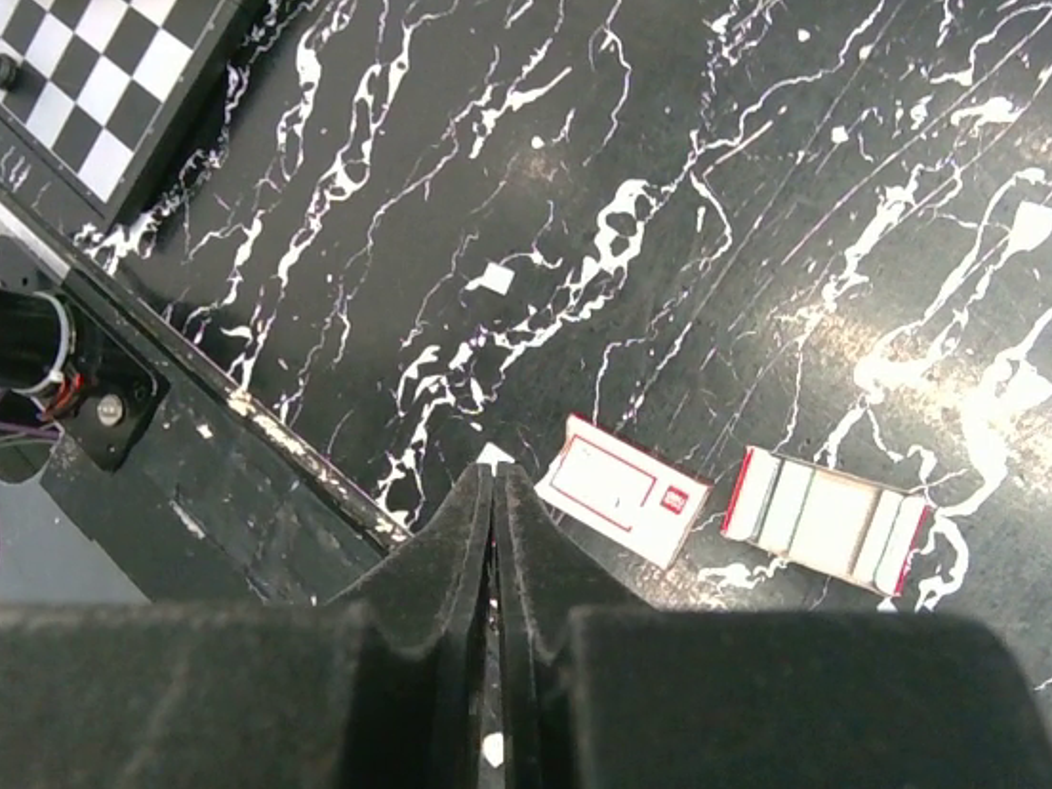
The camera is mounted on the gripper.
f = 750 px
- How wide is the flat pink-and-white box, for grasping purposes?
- 38 millimeters
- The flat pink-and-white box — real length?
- 64 millimeters
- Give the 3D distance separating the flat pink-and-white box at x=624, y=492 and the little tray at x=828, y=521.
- 81 millimeters
